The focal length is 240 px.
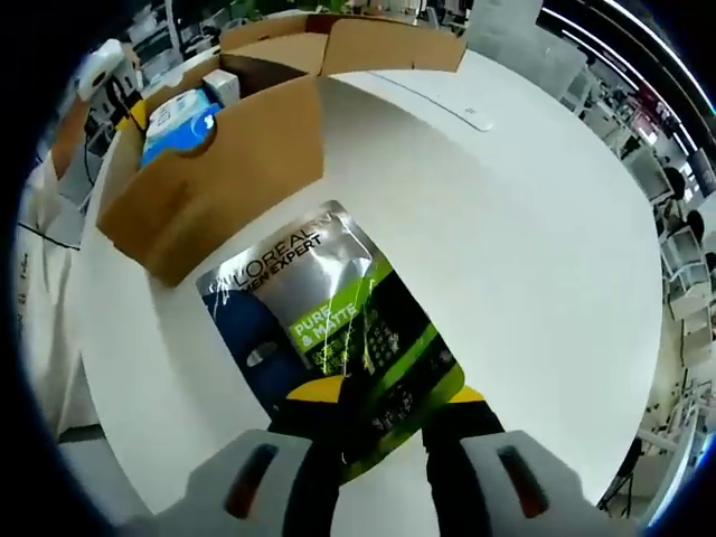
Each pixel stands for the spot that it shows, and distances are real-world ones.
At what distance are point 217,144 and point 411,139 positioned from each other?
181 mm

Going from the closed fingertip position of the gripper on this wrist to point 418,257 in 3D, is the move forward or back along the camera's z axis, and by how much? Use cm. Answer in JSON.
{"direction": "forward", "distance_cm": 3.1}

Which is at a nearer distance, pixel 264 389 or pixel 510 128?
pixel 264 389

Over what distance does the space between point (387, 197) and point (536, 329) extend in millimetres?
154

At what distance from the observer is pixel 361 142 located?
20.1 cm

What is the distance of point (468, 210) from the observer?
0.179m

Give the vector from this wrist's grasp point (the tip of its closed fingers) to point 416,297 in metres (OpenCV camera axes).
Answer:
(0.014, -0.040, 0.020)

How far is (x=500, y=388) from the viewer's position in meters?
0.128

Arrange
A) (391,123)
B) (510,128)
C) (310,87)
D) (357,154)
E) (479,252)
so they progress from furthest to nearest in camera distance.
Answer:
(510,128), (391,123), (357,154), (479,252), (310,87)

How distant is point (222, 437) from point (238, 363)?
57 millimetres

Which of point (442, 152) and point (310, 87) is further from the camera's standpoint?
point (442, 152)

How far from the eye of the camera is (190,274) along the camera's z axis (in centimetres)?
13.8

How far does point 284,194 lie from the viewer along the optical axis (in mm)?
164

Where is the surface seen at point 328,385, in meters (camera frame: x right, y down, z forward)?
(-0.021, 0.048, 0.091)

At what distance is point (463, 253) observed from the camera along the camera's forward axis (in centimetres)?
16.3

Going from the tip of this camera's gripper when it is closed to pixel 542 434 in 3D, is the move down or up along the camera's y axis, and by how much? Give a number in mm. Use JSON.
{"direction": "down", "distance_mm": 67}

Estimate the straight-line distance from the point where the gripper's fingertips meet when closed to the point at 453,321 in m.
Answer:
0.047

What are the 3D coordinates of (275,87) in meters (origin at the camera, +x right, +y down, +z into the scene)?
(-0.055, -0.100, 0.089)

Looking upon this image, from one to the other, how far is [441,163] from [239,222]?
180 millimetres

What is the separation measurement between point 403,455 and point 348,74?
46.4cm

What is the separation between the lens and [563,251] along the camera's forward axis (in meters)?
0.177

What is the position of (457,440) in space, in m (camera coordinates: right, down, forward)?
(0.026, 0.055, 0.059)

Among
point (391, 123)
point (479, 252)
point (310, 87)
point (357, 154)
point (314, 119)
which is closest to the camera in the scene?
point (310, 87)

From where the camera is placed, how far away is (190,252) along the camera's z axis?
5.06 inches

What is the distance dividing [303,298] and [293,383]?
0.049 m

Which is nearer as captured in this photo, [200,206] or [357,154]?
[200,206]

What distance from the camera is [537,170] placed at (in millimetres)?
220
